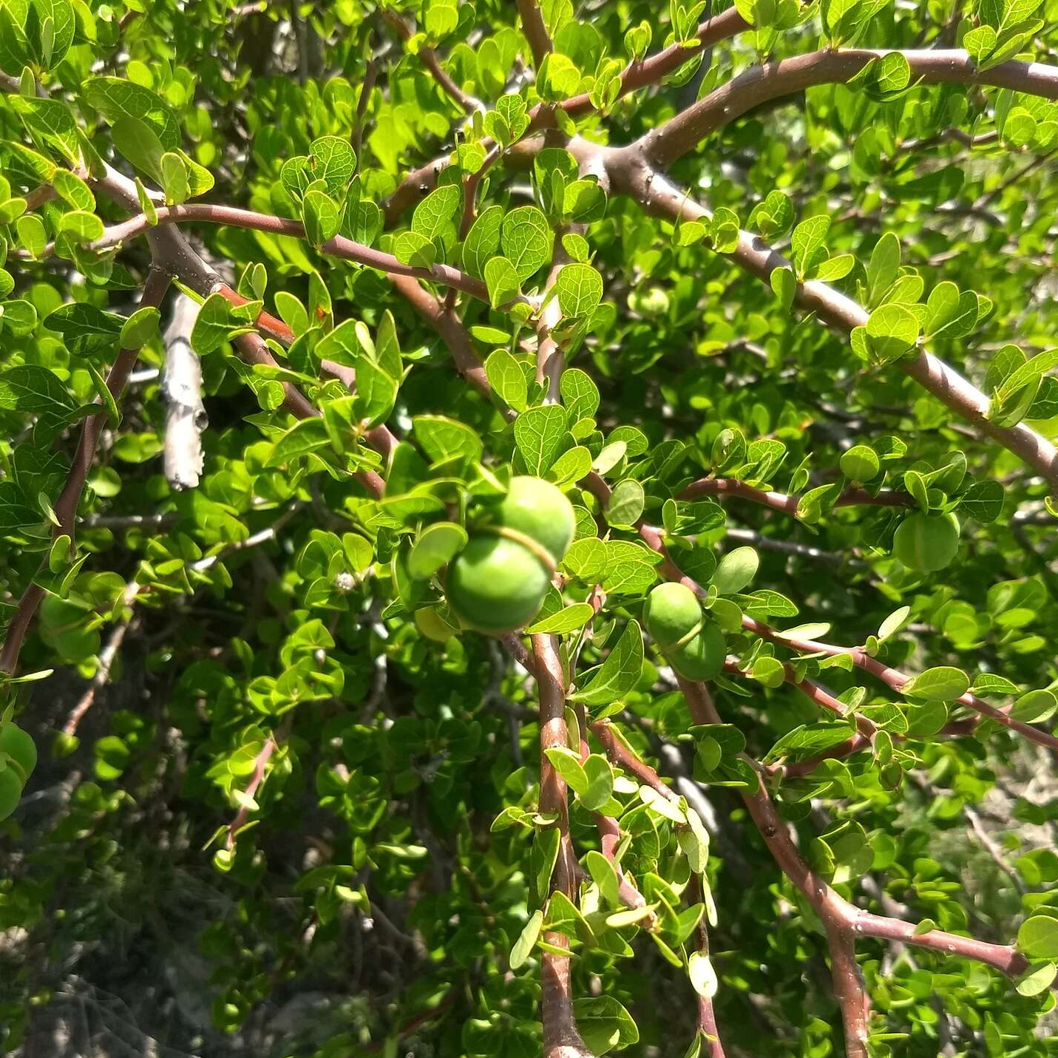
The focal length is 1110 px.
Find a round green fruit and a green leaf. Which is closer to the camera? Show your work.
Round green fruit: at (495, 583), depth ≈ 24.5 cm
Green leaf: at (32, 392), depth ≈ 40.6 cm
Depths: 24.5 < 40.6
Closer: round green fruit
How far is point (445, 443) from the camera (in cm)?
25.1
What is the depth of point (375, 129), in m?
0.603
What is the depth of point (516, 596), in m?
0.245
